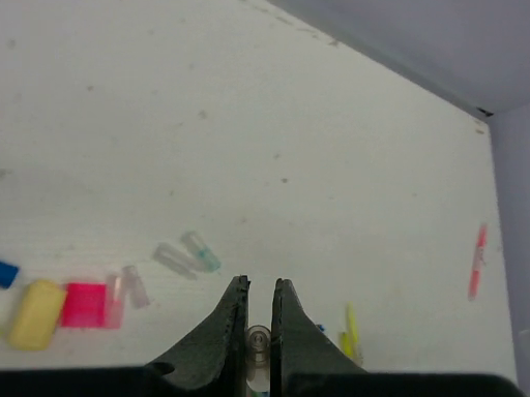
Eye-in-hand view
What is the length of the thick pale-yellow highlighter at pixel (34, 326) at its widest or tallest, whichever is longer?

That's around 4.3 cm.

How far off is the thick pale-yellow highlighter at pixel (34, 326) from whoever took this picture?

It's about 25.1 cm away.

